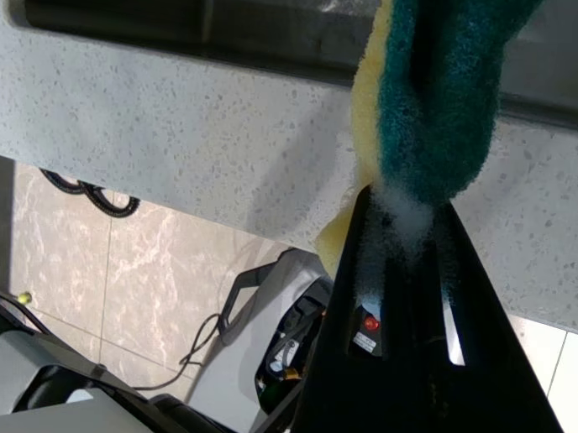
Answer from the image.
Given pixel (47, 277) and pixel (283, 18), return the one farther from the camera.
pixel (47, 277)
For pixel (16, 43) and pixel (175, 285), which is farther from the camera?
pixel (175, 285)
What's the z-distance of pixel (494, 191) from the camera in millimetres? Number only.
275
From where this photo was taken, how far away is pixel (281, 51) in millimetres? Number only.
559
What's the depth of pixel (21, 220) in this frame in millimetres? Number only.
1797
